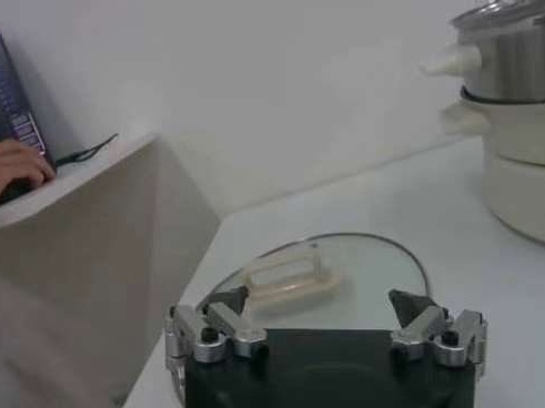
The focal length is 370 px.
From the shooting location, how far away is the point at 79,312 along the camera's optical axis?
2.904 feet

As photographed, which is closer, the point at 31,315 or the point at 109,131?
the point at 109,131

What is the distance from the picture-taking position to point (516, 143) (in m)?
0.299

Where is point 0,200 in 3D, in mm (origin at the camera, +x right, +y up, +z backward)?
(-331, 5, -475)

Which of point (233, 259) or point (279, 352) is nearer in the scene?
point (279, 352)

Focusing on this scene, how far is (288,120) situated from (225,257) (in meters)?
0.269

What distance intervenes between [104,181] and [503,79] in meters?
0.692

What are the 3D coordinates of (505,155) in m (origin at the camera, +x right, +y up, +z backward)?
(0.218, 0.045, -0.321)

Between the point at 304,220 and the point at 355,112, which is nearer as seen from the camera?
the point at 304,220

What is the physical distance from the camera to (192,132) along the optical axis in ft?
2.264

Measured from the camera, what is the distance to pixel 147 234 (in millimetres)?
785

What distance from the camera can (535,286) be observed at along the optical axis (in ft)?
0.962

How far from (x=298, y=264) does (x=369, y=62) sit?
0.400 m

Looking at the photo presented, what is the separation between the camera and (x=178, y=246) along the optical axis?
79.5 centimetres

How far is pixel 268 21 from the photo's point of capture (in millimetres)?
597

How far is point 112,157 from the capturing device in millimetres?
570

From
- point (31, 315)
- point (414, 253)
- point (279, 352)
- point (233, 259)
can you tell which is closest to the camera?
point (279, 352)

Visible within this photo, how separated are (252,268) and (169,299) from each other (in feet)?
1.795

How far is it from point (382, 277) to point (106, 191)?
1.933 ft

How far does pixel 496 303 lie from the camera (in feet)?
0.971

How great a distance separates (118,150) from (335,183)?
36.9 centimetres

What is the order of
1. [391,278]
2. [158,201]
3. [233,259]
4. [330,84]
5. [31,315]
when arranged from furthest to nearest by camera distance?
[31,315]
[158,201]
[330,84]
[233,259]
[391,278]

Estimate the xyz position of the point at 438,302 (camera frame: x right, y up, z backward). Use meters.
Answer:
(0.154, -0.091, -0.324)
